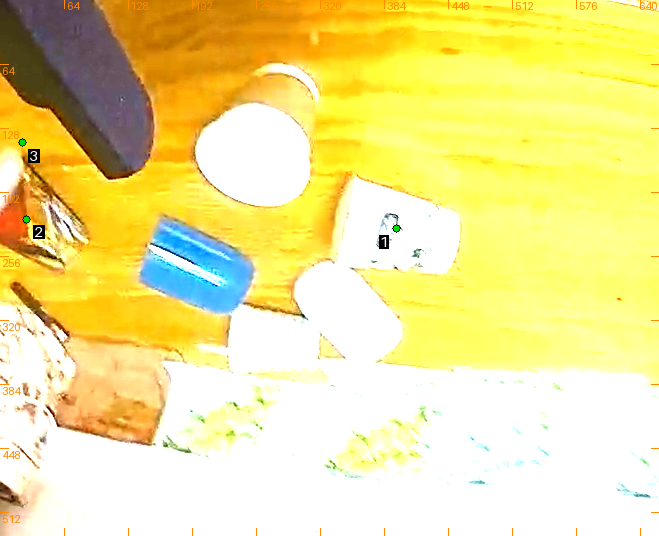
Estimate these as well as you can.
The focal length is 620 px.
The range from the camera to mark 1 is 0.45 metres.
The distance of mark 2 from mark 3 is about 0.07 metres.
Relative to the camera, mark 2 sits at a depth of 0.51 metres.
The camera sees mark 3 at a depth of 0.52 metres.
